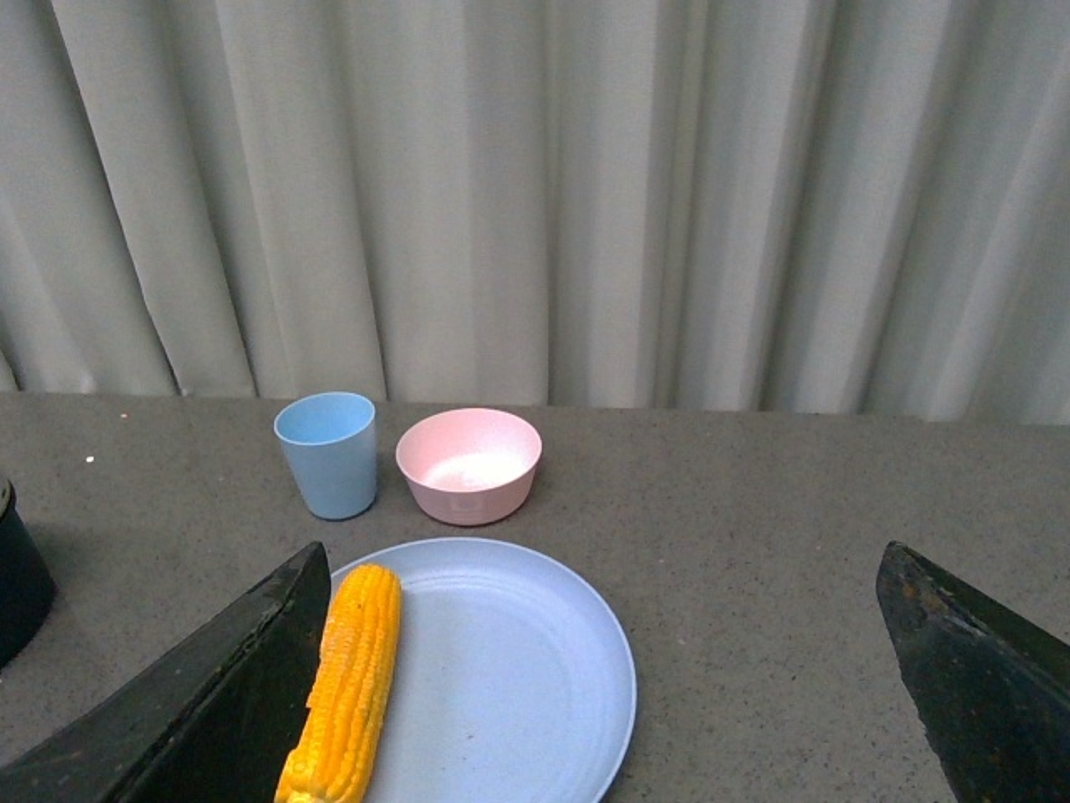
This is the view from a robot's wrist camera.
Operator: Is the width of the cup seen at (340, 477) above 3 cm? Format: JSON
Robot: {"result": true}
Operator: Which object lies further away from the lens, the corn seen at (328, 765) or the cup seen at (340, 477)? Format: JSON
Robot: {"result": "cup"}
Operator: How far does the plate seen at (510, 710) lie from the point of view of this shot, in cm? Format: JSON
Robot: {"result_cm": 38.3}
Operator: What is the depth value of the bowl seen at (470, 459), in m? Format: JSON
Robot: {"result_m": 0.596}
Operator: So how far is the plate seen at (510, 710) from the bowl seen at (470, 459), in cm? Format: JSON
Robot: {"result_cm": 25.3}
